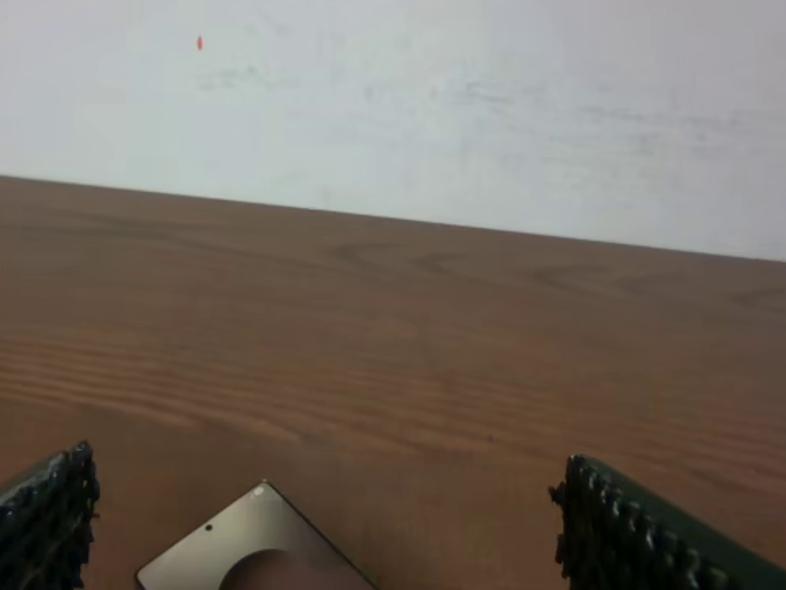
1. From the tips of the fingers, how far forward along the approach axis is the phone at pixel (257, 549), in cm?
10.0
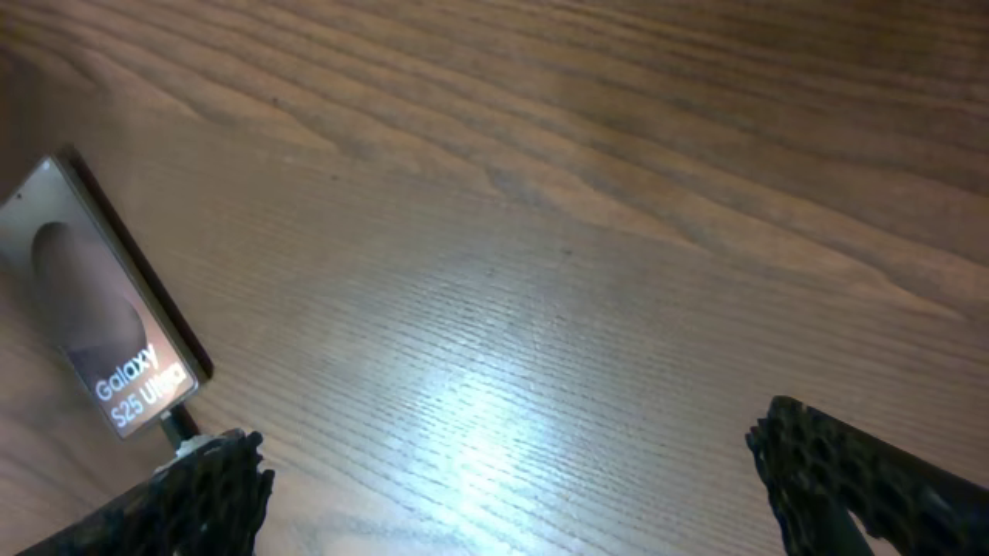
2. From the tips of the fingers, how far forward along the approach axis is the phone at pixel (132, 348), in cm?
17.4
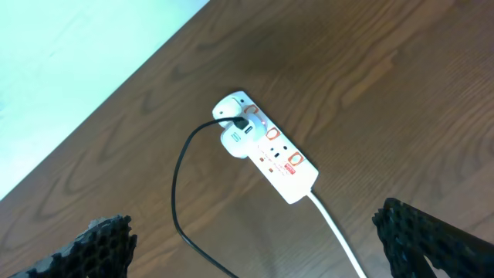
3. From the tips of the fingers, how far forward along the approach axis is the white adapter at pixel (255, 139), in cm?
27.1
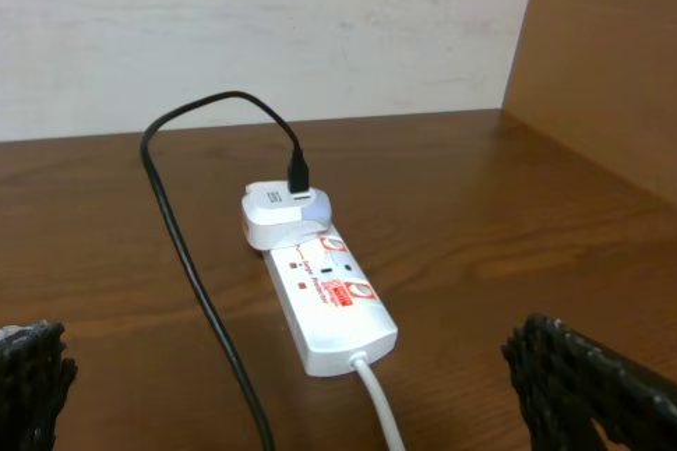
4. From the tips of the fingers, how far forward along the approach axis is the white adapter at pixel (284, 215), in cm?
24.0
